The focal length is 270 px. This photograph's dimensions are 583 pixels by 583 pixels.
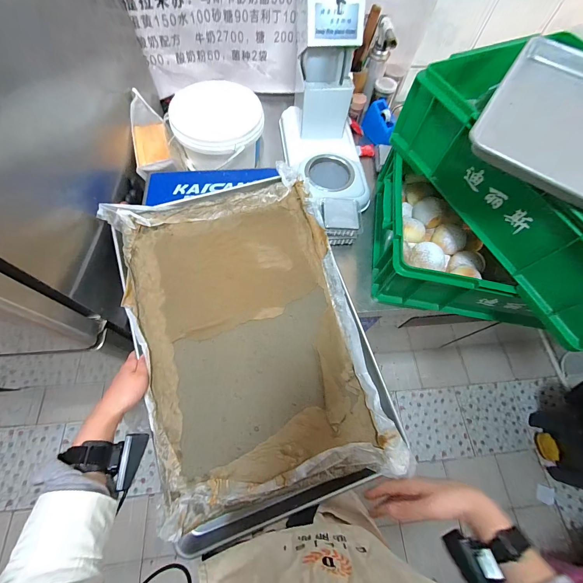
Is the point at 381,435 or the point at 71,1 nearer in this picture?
the point at 381,435

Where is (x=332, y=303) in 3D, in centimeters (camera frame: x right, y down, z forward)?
(7.5, 2.3, 50.6)

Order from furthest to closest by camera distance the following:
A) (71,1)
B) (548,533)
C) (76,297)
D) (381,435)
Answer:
(548,533), (71,1), (76,297), (381,435)

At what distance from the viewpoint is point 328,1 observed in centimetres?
57.2

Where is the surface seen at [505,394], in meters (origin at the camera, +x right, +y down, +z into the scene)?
(1.021, 0.491, 1.305)

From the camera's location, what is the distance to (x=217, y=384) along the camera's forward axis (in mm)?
468

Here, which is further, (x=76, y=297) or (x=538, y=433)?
(x=538, y=433)

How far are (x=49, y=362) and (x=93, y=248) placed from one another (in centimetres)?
111.2

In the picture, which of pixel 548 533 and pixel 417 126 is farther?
pixel 548 533

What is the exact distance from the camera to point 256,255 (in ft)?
1.73

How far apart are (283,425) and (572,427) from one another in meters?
1.30

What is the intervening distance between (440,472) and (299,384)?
1125 mm

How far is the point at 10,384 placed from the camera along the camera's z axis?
1.18 m

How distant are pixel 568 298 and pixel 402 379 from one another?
3.027 feet

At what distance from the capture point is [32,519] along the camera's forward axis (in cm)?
30.6

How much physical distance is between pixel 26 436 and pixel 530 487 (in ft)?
6.92

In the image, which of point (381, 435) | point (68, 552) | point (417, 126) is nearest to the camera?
point (68, 552)

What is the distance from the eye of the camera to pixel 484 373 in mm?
1344

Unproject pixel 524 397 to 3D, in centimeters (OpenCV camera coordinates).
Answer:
(110.1, 50.3, 129.5)

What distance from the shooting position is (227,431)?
446mm

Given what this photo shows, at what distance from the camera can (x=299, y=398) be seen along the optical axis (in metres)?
0.47

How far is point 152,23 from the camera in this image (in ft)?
2.34

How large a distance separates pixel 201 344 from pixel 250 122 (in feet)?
1.82
